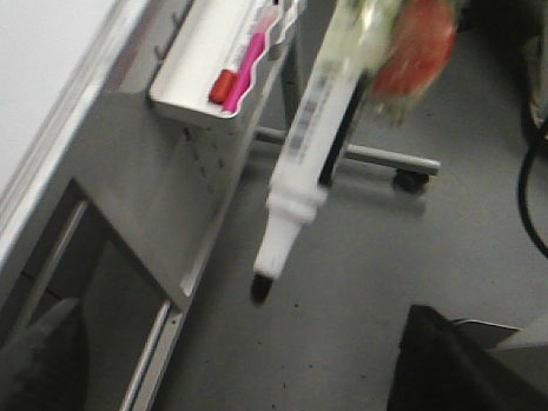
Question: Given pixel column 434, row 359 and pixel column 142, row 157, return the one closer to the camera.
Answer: pixel column 434, row 359

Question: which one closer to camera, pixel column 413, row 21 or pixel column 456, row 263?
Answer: pixel column 413, row 21

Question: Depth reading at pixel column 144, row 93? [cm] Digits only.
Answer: 49.3

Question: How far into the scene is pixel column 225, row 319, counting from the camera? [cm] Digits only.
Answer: 112.3

